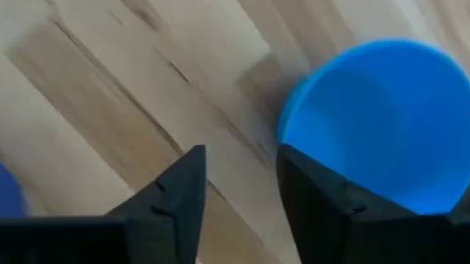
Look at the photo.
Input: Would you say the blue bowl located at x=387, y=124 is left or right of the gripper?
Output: Right.
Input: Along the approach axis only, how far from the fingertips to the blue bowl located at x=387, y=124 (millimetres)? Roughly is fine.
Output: 75 millimeters.
